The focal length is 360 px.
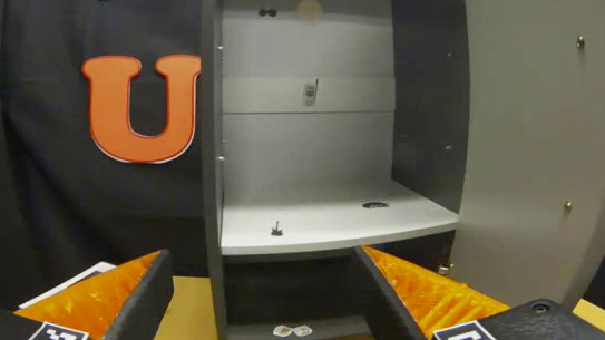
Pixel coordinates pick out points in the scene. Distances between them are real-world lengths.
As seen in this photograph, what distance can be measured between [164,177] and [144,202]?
0.089 metres

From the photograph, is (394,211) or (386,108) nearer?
(394,211)

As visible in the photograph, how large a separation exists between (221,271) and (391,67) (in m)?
0.518

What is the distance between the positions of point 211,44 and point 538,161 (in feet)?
1.233

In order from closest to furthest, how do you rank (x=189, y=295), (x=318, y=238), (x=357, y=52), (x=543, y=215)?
(x=543, y=215), (x=318, y=238), (x=357, y=52), (x=189, y=295)

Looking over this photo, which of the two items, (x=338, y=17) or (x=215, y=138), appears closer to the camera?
(x=215, y=138)

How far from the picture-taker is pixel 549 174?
0.310 m

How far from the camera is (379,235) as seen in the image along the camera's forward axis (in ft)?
1.469

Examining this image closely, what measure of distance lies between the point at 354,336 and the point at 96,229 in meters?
0.667

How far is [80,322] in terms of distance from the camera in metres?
0.088

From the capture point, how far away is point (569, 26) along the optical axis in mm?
248

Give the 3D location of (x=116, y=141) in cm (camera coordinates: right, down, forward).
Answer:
(-43.3, -6.1, 75.1)

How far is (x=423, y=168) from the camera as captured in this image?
588 mm

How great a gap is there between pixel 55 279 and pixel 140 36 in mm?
818

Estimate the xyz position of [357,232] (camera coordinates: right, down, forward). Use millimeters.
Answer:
(72, 95, 460)

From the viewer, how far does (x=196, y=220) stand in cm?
82.4

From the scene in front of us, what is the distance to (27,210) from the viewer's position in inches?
29.15

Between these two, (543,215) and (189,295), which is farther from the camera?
(189,295)

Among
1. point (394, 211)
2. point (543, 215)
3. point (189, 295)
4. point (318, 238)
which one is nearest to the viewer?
point (543, 215)

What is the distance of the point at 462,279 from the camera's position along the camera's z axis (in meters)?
0.453

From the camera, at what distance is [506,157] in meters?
0.376

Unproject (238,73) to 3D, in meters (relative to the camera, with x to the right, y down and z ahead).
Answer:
(-0.111, -0.190, 0.591)

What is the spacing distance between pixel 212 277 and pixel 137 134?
20.19 inches
